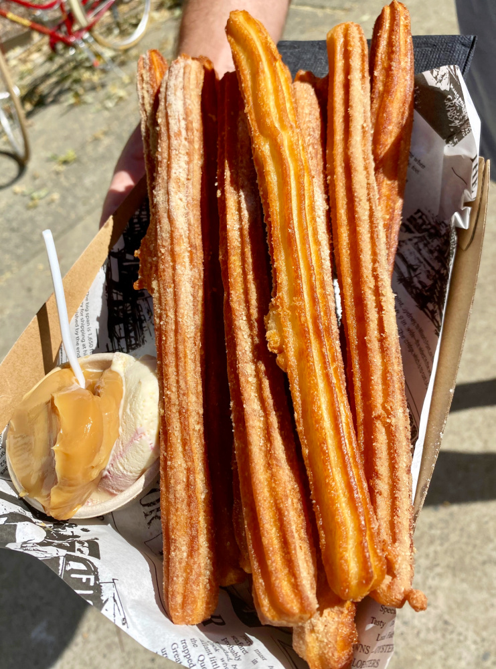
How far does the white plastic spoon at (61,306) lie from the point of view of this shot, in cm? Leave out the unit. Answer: 34.1
